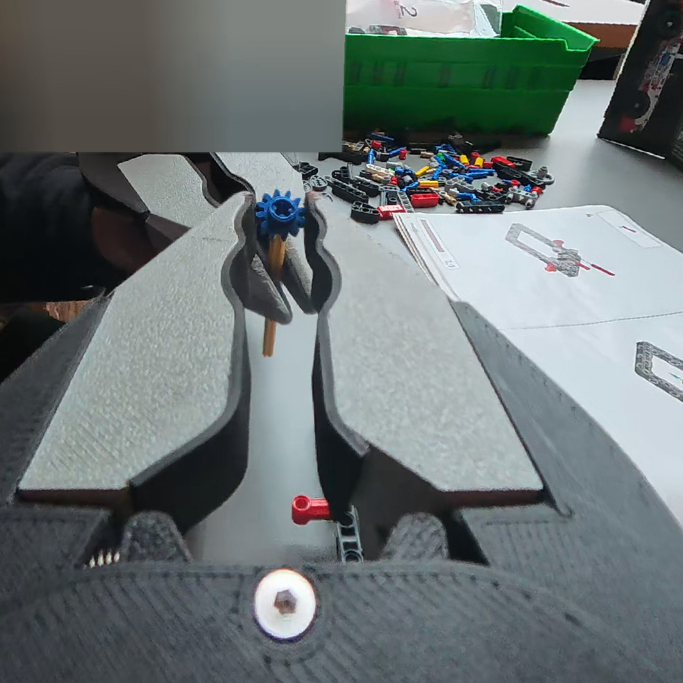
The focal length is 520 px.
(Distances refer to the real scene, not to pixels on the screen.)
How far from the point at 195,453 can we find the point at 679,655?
5.4 cm

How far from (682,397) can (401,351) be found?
0.265 m

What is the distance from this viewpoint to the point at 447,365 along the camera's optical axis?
8.6 centimetres

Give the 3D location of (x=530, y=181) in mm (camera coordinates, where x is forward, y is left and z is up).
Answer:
(468, -167, 147)

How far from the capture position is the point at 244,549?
0.218 metres

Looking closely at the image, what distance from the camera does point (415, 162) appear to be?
0.496m

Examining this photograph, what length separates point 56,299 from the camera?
12.92 inches

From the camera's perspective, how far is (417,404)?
8.0cm

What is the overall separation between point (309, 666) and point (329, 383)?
0.037 meters

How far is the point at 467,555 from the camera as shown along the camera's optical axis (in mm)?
68

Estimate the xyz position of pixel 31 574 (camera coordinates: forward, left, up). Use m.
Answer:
(0.057, 0.034, -0.025)

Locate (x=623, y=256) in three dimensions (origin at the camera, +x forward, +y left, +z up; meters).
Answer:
(0.397, -0.202, 0.066)

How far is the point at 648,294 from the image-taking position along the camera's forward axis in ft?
1.194

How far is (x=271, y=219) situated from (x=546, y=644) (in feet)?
0.365

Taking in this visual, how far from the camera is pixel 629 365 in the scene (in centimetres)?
31.2

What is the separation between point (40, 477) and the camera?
6.5 cm
